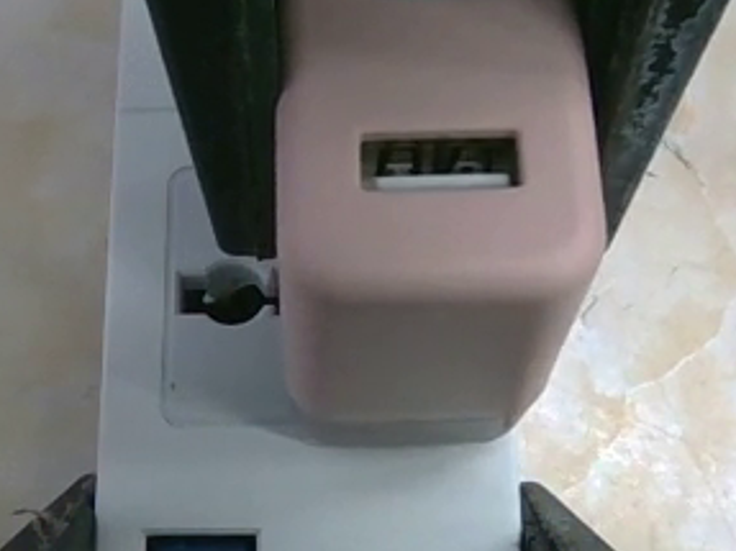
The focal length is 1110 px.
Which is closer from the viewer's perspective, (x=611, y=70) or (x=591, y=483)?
(x=611, y=70)

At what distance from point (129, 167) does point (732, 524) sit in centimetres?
10.3

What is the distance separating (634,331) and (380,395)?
86mm

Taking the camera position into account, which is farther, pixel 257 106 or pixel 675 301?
pixel 675 301

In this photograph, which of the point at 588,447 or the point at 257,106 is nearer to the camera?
the point at 257,106

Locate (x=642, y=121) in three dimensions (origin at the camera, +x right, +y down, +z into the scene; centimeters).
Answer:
(2.3, -1.3, 9.6)

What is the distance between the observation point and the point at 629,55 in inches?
3.53

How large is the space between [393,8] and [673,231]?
0.347 feet

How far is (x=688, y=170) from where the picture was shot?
191 millimetres

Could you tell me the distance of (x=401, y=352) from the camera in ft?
0.31

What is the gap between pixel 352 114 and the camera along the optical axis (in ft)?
0.29

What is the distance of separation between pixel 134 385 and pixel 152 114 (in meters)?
0.04

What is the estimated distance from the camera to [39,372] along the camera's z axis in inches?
6.35

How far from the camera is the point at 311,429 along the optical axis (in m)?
0.13

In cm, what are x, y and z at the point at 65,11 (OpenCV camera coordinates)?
(-5.0, -4.4, 18.5)

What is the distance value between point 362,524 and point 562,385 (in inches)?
2.34

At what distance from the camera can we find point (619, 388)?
0.570ft

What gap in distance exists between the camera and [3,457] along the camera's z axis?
0.511 feet

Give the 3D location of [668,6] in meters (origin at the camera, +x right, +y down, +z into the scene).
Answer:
(0.022, -0.020, 0.086)

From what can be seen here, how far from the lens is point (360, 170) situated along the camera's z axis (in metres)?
0.09

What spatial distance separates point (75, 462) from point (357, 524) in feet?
0.18
